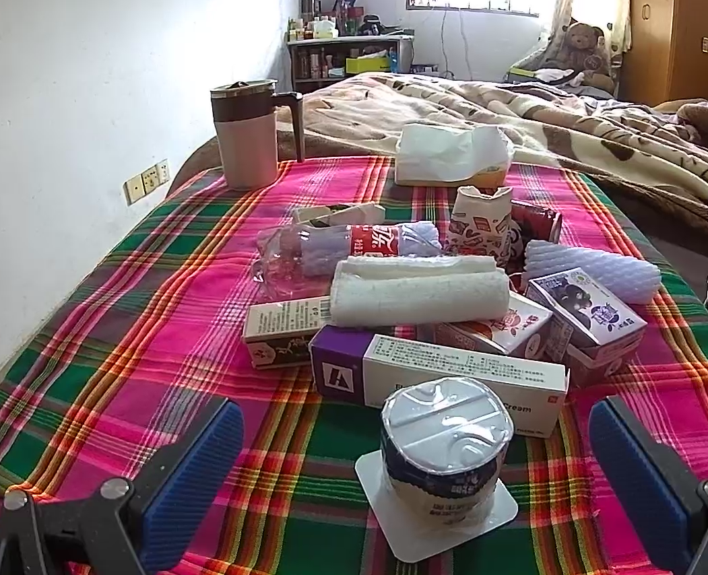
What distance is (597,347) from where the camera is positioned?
0.20 m

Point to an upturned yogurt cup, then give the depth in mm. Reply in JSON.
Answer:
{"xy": [445, 463], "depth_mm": 132}

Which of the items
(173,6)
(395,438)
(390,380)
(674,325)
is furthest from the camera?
(173,6)

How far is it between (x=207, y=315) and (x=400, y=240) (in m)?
0.16

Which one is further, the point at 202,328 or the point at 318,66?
the point at 318,66

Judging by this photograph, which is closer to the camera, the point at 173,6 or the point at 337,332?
the point at 337,332

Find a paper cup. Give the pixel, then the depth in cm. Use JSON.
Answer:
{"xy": [481, 220], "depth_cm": 28.3}

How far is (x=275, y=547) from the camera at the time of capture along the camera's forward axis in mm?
158

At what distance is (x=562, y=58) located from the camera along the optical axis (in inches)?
81.24

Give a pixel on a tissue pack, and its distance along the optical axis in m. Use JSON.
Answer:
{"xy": [448, 153], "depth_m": 0.455}

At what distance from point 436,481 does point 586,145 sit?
873 millimetres

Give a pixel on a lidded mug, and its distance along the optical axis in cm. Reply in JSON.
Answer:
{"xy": [250, 132], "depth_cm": 47.8}

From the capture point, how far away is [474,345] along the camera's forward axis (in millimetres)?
217

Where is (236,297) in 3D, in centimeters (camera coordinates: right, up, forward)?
(-9.3, -0.8, 32.1)

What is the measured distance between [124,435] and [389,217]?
320 mm

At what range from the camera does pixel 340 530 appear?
0.16 m

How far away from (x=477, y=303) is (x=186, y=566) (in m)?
0.20

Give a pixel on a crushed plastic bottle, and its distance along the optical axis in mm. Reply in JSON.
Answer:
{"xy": [327, 248], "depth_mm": 275}

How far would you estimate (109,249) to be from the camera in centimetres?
127.6

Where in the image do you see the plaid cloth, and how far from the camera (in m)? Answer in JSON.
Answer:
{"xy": [151, 390], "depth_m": 0.243}

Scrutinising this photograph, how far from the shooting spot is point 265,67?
2051mm

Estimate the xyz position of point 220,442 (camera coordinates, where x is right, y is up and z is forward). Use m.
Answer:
(-0.035, -0.039, 0.097)

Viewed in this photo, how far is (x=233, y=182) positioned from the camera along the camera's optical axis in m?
0.52
